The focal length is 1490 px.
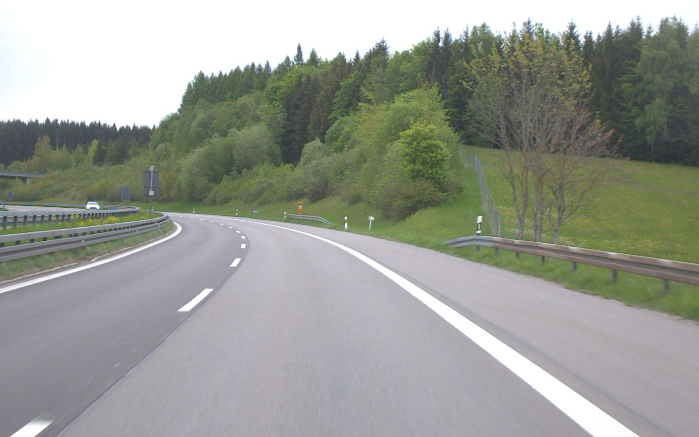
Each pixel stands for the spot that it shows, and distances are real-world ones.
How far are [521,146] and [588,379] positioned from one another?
164 feet

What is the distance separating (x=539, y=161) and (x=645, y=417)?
52120 millimetres

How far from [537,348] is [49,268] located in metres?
20.5

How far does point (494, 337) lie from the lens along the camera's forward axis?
17823mm

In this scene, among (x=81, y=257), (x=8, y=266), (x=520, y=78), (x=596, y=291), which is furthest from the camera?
(x=520, y=78)

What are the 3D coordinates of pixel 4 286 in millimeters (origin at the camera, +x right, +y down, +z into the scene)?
(-6658, 1310, 28802)

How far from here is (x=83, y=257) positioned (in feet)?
132

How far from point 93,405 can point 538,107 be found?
52167 mm

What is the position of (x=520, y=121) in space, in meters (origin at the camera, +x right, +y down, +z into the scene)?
(7.14, -4.00, 62.41)

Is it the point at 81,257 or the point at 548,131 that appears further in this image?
the point at 548,131

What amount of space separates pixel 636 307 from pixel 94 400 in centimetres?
1340

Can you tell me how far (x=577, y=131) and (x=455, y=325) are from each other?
133 ft

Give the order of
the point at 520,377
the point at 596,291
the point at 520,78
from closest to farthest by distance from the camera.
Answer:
the point at 520,377
the point at 596,291
the point at 520,78

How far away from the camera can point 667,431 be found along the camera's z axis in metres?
10.2

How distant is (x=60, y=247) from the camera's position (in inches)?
1490

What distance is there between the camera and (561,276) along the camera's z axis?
32.6m

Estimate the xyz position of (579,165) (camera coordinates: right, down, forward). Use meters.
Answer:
(9.13, -2.10, 59.44)

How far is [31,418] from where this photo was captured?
1096 cm

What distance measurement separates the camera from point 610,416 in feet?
36.1

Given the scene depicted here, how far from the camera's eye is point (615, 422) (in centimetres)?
1071

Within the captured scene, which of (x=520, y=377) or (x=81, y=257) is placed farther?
(x=81, y=257)

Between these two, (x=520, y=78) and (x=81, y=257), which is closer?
(x=81, y=257)

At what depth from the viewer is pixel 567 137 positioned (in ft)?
203
